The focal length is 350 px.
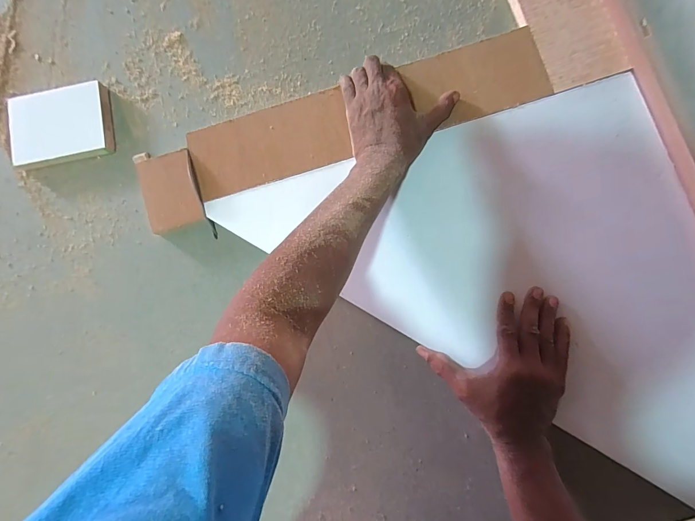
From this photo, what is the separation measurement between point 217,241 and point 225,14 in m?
0.35

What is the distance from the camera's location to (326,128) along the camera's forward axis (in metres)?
0.47

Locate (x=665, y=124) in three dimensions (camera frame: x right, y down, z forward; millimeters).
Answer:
(392, -168, 429)

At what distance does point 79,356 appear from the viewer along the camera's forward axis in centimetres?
47.0

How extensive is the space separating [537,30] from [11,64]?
2.531 feet

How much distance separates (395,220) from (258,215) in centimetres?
18.0

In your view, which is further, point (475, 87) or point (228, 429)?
point (475, 87)

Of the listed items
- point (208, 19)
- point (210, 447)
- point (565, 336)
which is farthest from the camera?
point (208, 19)

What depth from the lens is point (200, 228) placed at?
468 millimetres

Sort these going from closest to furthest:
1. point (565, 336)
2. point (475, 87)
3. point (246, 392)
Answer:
point (246, 392) < point (565, 336) < point (475, 87)

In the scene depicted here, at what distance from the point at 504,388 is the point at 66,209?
616 mm

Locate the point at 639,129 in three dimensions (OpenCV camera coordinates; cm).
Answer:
(36.8, -16.6, 43.9)

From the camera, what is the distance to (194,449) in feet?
0.51

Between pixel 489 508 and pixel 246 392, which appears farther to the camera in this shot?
pixel 489 508

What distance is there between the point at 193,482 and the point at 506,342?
33.9 cm

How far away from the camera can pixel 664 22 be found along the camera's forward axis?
46.2 cm

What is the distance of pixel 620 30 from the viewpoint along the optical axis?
45.3 cm

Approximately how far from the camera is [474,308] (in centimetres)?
42.4

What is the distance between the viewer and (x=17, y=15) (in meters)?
0.54

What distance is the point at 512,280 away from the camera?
0.42 m

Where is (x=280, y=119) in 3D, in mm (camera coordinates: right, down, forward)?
(-90, -190, 472)

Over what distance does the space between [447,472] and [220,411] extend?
35.8 cm

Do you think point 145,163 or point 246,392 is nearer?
point 246,392
